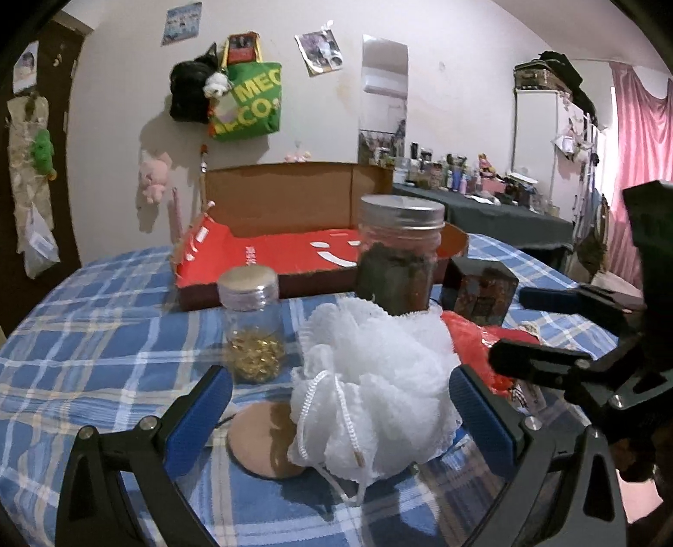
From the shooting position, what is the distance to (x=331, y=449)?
0.283 ft

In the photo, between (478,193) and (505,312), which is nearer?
(505,312)

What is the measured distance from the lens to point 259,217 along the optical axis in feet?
1.569

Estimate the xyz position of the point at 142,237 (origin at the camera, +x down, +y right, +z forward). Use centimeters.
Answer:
(-22.3, -108.2, 117.6)

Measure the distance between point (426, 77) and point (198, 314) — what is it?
1.765 metres

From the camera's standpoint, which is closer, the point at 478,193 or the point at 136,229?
the point at 136,229

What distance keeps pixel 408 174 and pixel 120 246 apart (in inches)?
66.81

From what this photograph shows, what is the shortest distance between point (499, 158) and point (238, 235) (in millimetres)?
2001

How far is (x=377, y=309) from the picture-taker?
125 mm

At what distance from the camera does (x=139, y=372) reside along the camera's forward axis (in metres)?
0.165

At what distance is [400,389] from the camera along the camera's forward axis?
0.093m

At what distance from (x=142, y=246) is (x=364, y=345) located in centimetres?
156.6

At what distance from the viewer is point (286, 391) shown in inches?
6.77

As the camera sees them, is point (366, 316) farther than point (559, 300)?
No

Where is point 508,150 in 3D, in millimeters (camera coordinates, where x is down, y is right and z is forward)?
(-999, 1345, 1605)

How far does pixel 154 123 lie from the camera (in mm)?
961

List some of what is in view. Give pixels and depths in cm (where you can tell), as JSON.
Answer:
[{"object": "dark box", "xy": [480, 294], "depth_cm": 22.3}, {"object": "white mesh bath pouf", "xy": [374, 381]}, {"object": "pink round disc", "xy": [262, 441], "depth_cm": 12.4}, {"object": "blue plaid cloth", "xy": [102, 337]}]

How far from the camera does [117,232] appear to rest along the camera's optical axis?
1110 mm
